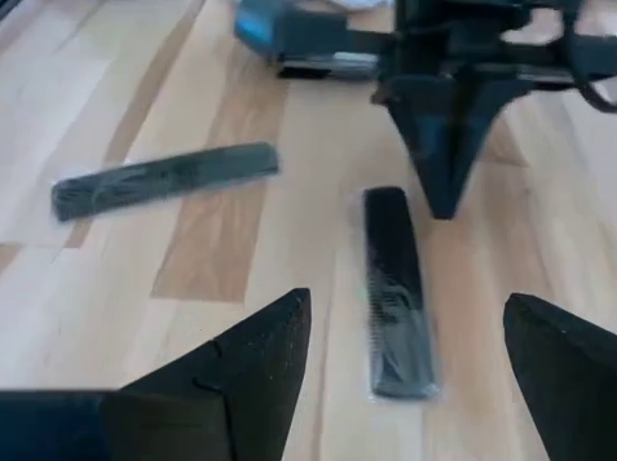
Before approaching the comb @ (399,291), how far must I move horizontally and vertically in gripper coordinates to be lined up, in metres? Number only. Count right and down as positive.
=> 0.006, 0.050
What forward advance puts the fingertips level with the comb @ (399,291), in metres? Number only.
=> 0.100
